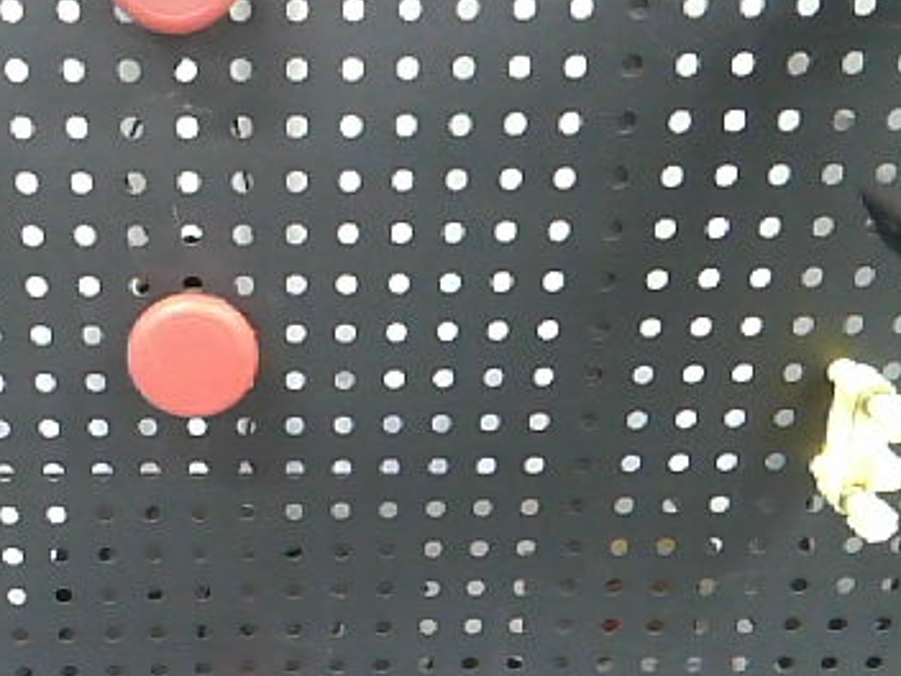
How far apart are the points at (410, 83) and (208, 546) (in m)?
0.162
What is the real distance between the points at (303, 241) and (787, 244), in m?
0.148
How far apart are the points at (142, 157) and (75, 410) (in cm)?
8.4
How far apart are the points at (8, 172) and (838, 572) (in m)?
0.306
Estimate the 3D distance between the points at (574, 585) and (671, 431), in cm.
6.2
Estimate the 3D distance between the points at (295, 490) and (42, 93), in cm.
14.6
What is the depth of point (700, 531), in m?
0.428
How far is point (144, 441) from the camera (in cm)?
40.8
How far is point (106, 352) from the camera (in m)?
0.393
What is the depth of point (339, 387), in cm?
40.0
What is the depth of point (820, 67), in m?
0.361
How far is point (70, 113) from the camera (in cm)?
36.1
